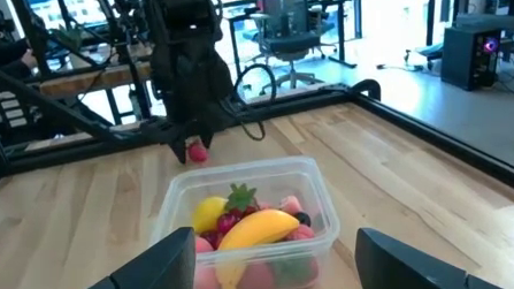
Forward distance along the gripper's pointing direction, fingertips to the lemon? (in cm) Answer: 28.7 centimeters
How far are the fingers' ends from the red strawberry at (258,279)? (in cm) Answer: 23.1 centimeters
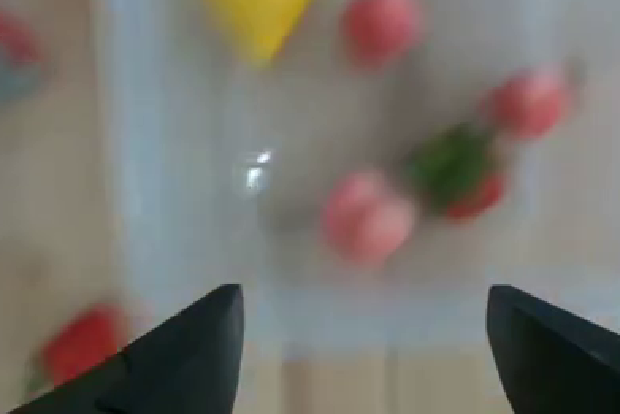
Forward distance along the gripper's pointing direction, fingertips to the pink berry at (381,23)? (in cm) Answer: 12.0 centimeters
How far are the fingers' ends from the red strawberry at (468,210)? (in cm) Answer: 10.9 centimeters
